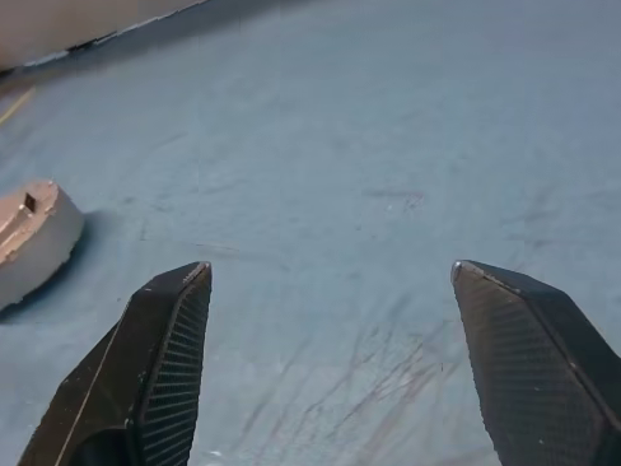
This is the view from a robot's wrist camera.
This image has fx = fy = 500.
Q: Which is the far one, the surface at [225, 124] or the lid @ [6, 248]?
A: surface at [225, 124]
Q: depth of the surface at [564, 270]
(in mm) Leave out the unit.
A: 185
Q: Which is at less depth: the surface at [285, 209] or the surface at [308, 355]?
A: surface at [308, 355]
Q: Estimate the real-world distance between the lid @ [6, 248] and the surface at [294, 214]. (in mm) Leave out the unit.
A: 169
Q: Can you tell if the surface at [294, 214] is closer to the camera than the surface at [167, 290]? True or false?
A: False
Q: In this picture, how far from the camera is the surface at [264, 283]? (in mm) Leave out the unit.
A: 235
